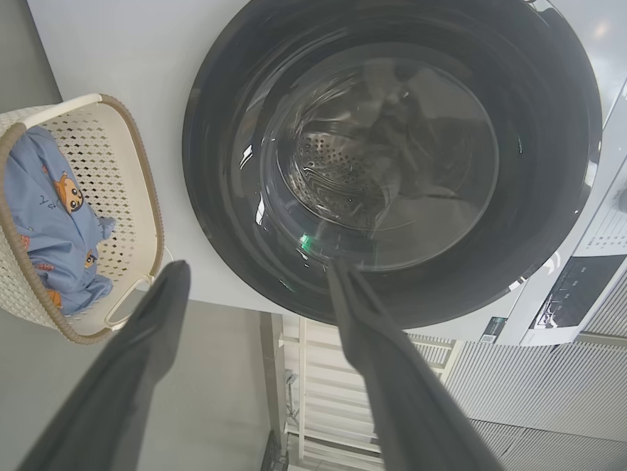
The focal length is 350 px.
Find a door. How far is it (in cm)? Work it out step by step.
Location: (547, 122)
Endpoints: (182, 143), (599, 143)
Span in pixels = 599 - 182 = 417 px
True span ≈ 45.4 cm
Depth = focal length * true span / span in pixels = 350 * 45.4 / 417 = 38.1 cm
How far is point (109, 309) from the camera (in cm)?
49.2
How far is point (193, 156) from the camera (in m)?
0.438
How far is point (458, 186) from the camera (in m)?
0.445
